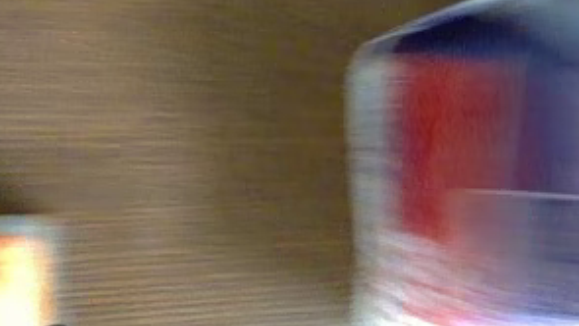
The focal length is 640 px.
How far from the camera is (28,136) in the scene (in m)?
0.18

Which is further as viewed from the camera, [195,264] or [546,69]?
[195,264]

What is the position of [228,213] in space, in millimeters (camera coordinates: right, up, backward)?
(-16, -14, -187)

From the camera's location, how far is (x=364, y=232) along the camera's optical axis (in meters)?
0.19

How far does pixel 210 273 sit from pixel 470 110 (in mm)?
91

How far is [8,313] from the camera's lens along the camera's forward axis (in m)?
0.16

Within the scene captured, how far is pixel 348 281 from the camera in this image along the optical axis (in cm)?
19.6

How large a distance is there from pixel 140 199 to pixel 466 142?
3.61 inches

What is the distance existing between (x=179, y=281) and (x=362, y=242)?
0.05 meters

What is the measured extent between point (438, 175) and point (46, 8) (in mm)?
107

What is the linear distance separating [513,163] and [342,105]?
63 millimetres

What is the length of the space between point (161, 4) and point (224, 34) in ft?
0.06

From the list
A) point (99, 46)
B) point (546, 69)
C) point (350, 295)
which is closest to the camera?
point (546, 69)

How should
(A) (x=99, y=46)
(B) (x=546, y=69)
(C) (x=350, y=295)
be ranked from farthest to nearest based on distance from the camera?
(C) (x=350, y=295), (A) (x=99, y=46), (B) (x=546, y=69)

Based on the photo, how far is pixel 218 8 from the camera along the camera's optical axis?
0.18m

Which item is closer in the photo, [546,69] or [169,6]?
[546,69]

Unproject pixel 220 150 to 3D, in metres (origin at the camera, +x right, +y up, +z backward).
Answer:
(-0.018, 0.004, -0.184)

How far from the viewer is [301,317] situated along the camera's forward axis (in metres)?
0.20

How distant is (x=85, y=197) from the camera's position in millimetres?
181

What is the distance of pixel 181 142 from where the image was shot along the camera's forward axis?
182 millimetres

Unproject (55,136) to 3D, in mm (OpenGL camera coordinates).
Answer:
(-59, 7, -177)

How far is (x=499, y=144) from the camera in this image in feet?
0.45
